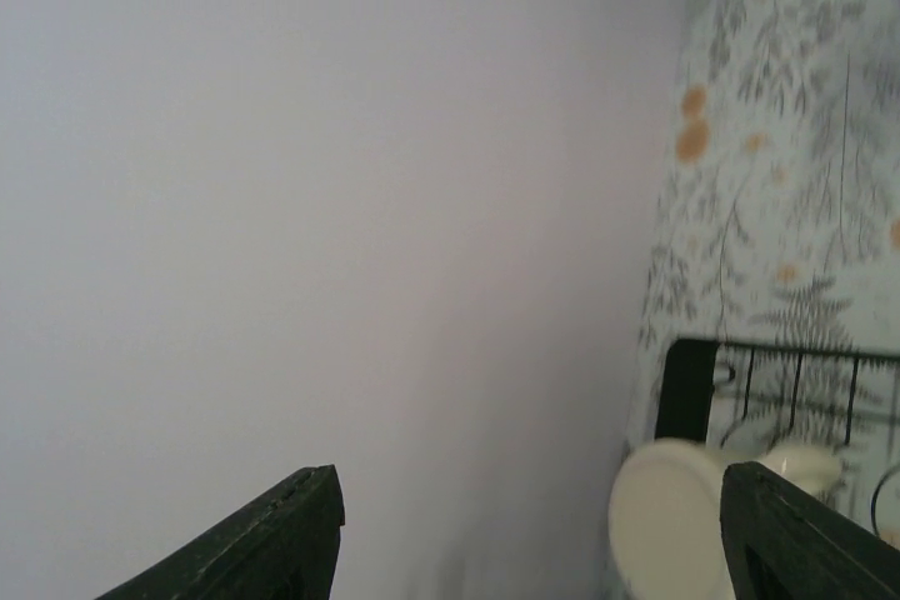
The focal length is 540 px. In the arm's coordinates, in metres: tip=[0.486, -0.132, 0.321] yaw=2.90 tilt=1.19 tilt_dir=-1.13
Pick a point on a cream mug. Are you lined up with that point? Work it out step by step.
Cream mug: at (668, 526)
Spot straight below the gripper: right of the picture
Gap right in the picture ≈ -0.157 m
Gap up in the picture ≈ -0.015 m
Picture right, in the arm's axes = (cos(yaw), sin(yaw)) = (cos(2.90), sin(2.90)) = (-0.971, 0.239)
Picture up, in the arm's axes = (-sin(yaw), cos(yaw)) = (-0.239, -0.971)
Move = gap right × picture right + gap up × picture up = -0.157 × (-0.971, 0.239) + (-0.015) × (-0.239, -0.971) = (0.156, -0.023) m
Target = tip + move = (0.486, -0.132) + (0.156, -0.023) = (0.642, -0.155) m
Distance to move = √(0.156² + (-0.023)²) = 0.158 m
Lined up (within 0.02 m)? 0.158 ≥ 0.02, so no
